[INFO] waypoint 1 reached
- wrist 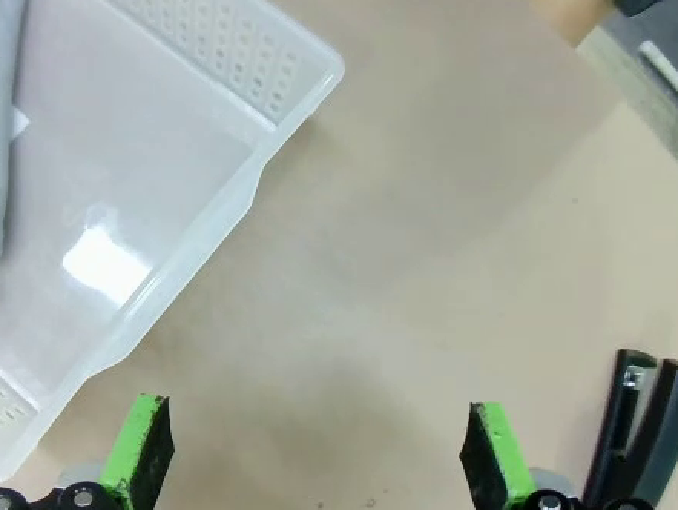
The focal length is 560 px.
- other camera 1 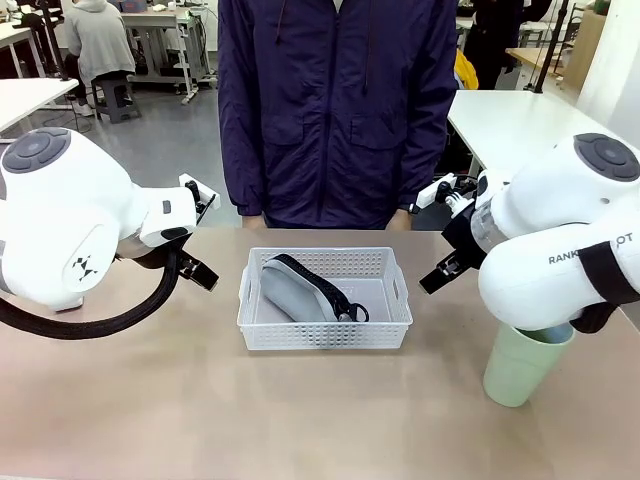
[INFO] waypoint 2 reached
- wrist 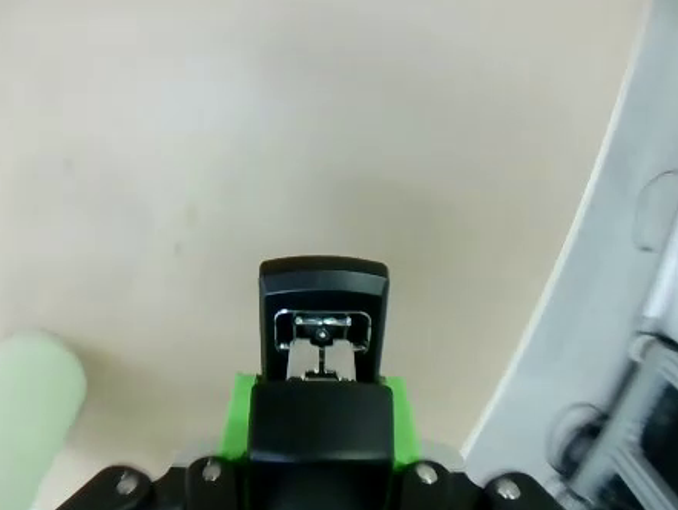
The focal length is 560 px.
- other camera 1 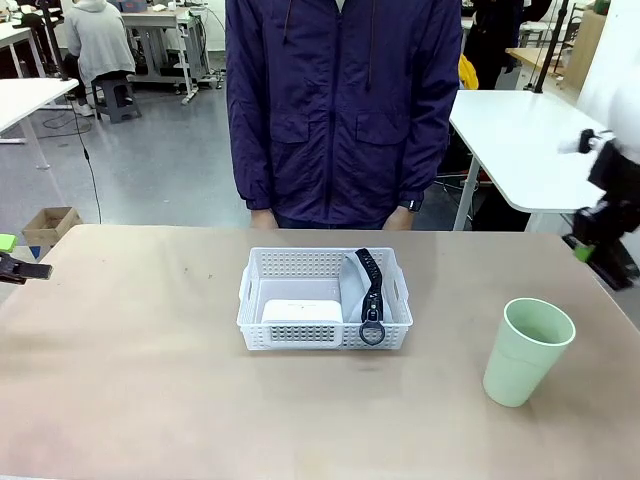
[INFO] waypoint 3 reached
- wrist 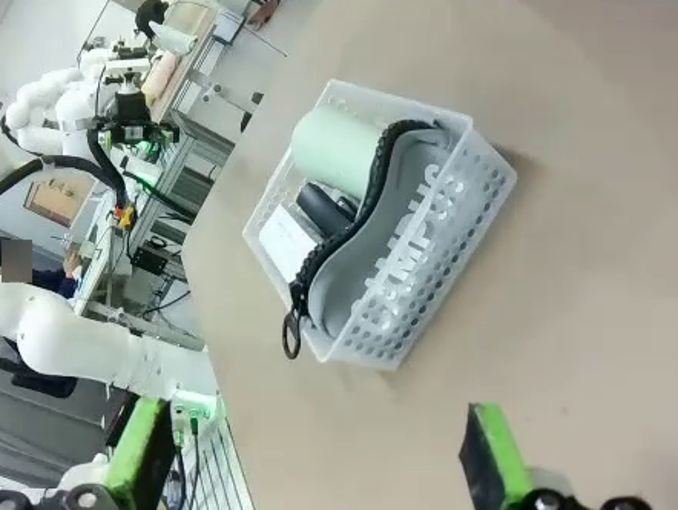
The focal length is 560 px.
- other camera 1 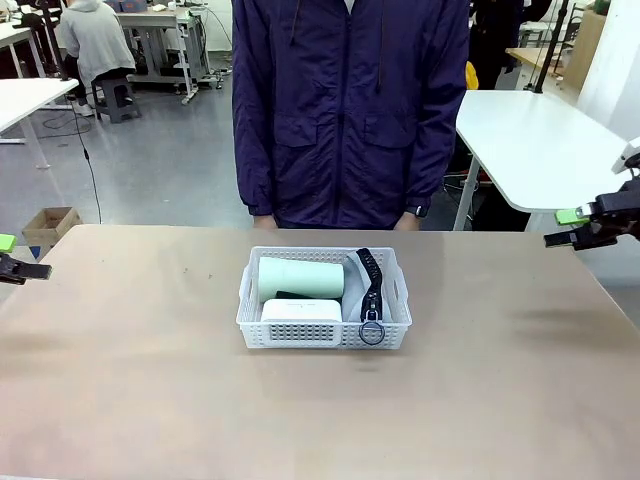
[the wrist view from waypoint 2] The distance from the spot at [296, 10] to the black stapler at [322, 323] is 208 millimetres.
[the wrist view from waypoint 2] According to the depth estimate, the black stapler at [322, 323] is 130 millimetres from the camera.
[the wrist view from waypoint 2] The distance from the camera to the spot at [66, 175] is 292 millimetres.
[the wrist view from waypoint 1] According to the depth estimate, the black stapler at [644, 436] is 266 millimetres from the camera.
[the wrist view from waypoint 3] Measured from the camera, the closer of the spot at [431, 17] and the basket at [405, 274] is the basket at [405, 274].
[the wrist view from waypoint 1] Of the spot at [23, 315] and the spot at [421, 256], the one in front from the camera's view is the spot at [23, 315].
